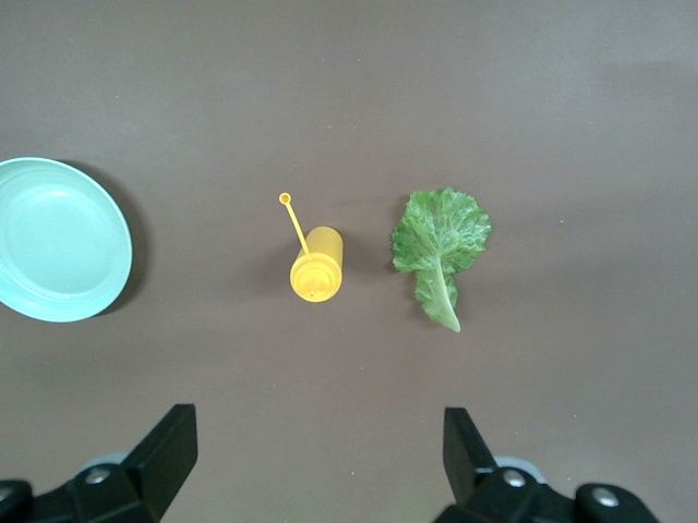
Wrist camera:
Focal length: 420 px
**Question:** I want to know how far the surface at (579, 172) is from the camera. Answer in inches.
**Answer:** 19.8 in

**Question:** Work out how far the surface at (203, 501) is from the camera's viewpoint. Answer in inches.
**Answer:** 24.5 in

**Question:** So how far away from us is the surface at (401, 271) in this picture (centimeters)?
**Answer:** 51.6 cm

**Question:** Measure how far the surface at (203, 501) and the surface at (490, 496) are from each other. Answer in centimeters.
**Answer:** 65.5 cm

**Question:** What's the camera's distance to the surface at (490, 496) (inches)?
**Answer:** 3.9 in

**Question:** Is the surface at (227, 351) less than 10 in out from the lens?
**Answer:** no

